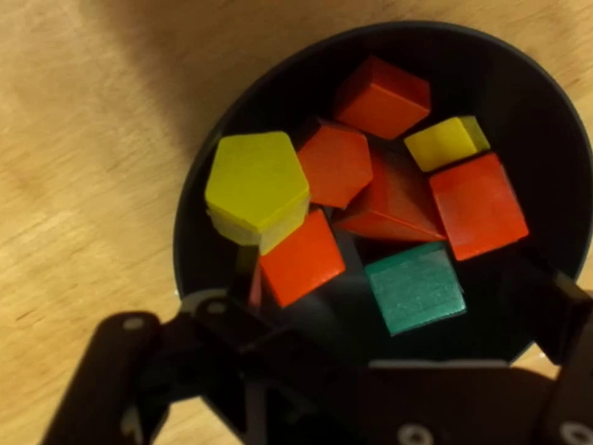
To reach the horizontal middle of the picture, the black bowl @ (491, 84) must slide left.
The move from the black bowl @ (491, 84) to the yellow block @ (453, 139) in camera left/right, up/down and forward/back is 0.010 meters left, 0.019 meters down and 0.017 meters forward.
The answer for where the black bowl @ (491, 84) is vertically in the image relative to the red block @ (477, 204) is up.
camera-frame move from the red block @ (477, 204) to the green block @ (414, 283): 0.023 meters left, 0.037 meters down and 0.021 meters forward
